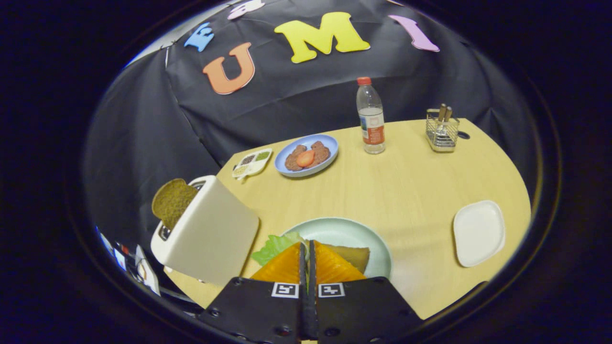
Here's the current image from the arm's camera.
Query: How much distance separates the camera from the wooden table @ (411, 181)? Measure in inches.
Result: roughly 11.3 in
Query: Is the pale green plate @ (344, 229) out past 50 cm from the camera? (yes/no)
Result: no
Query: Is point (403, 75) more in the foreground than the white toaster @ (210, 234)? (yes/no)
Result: no
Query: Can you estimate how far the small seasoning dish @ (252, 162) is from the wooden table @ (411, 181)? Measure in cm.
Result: roughly 53.7 cm
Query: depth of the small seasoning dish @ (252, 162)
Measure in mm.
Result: roughly 573 mm
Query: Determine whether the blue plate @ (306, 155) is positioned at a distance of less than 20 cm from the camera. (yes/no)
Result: no
